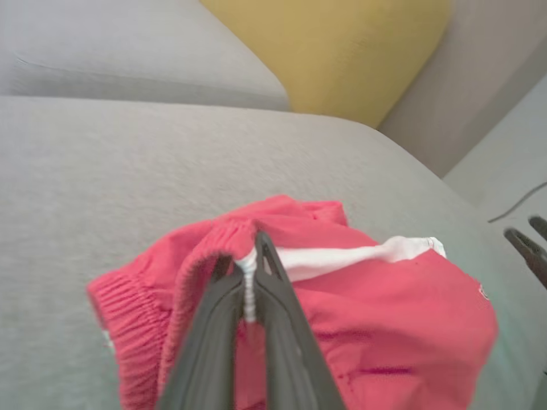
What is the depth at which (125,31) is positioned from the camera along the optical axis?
467mm

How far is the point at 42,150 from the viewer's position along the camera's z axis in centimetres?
19.0

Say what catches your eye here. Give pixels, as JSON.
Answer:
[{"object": "garment", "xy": [395, 319]}]

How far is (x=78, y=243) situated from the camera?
154 millimetres

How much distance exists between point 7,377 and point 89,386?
0.034m

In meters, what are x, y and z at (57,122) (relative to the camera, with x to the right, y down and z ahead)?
(-0.182, -0.071, 0.219)

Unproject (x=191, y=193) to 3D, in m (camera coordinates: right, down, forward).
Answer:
(-0.067, -0.009, 0.225)

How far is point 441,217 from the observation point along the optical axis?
421 mm

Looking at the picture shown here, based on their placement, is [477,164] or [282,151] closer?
[282,151]

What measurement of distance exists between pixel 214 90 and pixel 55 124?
36.4cm

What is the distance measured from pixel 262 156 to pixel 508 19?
2.426ft

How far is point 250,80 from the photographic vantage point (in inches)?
23.78

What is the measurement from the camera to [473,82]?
0.726m

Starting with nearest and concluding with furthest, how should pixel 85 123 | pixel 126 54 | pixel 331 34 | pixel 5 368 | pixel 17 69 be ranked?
pixel 5 368, pixel 85 123, pixel 17 69, pixel 126 54, pixel 331 34

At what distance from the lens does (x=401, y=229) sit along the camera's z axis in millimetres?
336

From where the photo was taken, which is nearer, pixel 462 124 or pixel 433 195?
pixel 433 195

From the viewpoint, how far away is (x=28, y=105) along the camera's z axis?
0.725 feet

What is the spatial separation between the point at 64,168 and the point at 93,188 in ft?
0.090
